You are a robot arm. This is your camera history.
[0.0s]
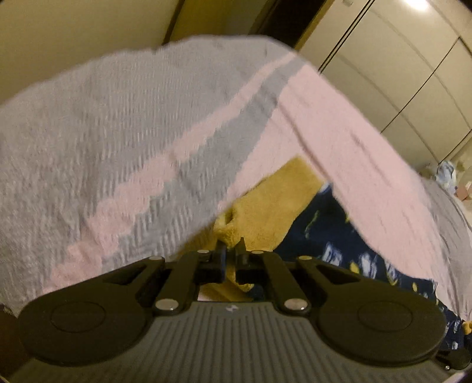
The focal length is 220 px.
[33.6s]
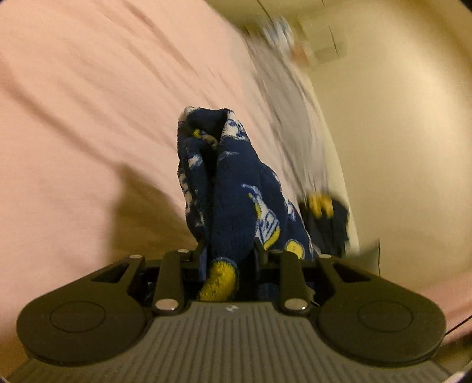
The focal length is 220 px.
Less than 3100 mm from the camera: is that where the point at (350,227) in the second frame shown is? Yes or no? yes
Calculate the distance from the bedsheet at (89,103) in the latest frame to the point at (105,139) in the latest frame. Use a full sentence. Between the bedsheet at (89,103) in the latest frame and the point at (105,139) in the latest frame, the distance is 64 mm.
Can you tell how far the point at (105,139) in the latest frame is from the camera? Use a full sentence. Measured from the camera, the point at (105,139) in the latest frame is 276 mm away.
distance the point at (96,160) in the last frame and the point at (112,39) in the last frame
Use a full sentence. The point at (112,39) in the last frame lies at a distance from the point at (96,160) in the last frame of about 260 mm.
